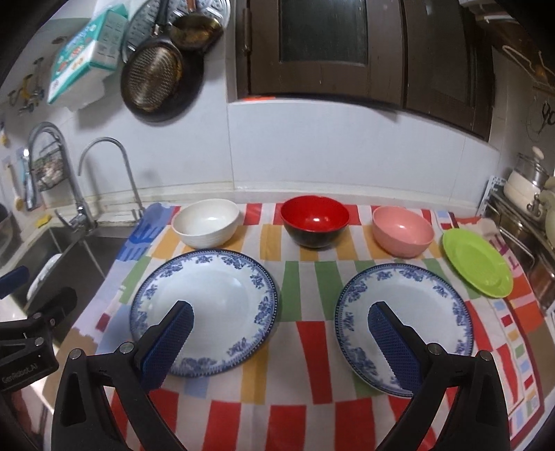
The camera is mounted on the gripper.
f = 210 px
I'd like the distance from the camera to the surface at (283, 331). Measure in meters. 0.248 meters
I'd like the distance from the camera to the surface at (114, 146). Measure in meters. 0.418 meters
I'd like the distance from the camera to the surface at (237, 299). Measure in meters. 0.287 meters
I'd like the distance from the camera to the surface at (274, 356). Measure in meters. 0.220 meters
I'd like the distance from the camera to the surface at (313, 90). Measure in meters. 0.362 meters
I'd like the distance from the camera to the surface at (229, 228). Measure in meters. 0.350 meters
